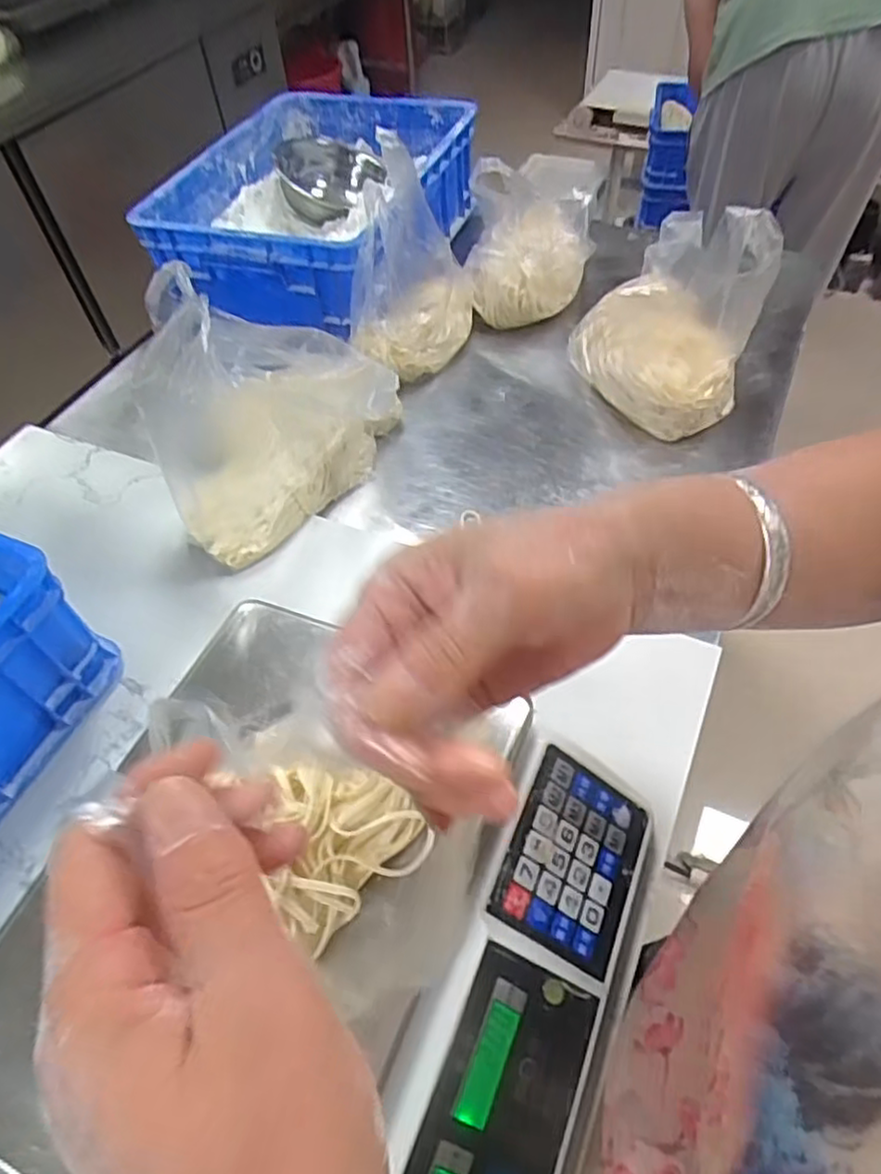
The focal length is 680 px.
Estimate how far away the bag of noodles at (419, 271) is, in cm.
78.1
